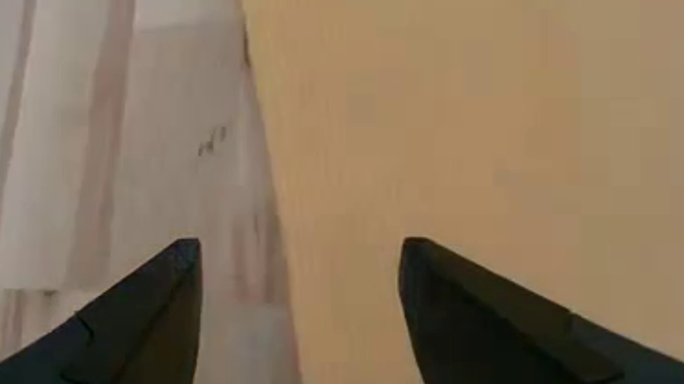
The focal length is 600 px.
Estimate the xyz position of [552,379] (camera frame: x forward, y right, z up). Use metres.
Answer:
(0.068, 0.022, -0.020)

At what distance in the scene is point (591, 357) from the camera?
2.71 inches

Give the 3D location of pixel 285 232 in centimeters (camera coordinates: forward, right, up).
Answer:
(19.9, -1.9, -1.3)

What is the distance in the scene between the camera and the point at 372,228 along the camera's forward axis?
0.649 feet

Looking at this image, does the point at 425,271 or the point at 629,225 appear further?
the point at 629,225

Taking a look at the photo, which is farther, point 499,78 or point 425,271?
point 499,78

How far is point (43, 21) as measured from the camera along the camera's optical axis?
0.23m

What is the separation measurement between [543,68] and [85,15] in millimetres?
173

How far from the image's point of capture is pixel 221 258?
19.7cm

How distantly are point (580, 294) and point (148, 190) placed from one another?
0.467ft

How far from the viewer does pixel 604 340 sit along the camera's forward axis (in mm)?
74

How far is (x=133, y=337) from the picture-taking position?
0.07 m

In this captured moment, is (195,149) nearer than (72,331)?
No

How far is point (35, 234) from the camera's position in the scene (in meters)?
0.20

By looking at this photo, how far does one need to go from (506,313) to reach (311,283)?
120mm

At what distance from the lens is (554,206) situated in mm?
197

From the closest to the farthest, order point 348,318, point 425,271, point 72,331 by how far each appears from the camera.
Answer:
point 72,331 → point 425,271 → point 348,318

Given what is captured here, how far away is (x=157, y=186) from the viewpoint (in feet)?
0.67

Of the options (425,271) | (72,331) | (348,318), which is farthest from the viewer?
(348,318)

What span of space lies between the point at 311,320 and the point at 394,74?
89 mm

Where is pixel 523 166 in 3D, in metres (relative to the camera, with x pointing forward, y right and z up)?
(0.201, 0.057, 0.008)

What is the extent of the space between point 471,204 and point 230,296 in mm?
83
